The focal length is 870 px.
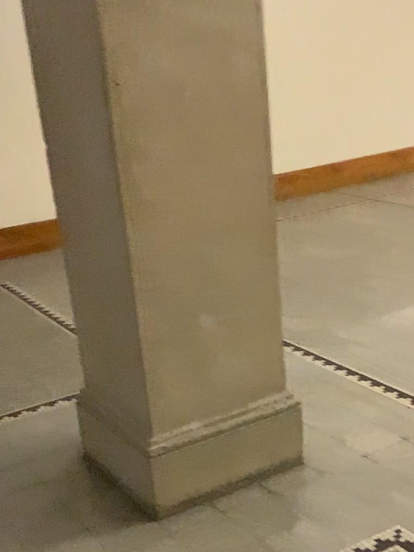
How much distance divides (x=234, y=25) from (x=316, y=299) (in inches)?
94.1

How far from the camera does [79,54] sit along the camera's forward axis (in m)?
2.60

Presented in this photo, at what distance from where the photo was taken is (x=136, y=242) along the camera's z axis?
2.60 m

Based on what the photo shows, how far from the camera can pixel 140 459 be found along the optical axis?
277cm

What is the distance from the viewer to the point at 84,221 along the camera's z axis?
8.98 feet

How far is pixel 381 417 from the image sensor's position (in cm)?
332

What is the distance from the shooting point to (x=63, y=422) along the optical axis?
3.58 metres

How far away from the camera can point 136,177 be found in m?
2.56

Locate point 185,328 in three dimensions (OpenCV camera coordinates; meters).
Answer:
(-0.07, 0.17, 2.74)

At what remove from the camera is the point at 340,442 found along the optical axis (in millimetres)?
3158

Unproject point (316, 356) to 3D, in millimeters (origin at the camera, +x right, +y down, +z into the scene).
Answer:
(503, 371, 3953)

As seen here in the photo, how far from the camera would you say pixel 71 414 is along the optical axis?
3.65 metres

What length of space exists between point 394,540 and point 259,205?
112 centimetres

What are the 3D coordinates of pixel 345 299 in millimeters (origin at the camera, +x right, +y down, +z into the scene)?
(754, 130, 4726)
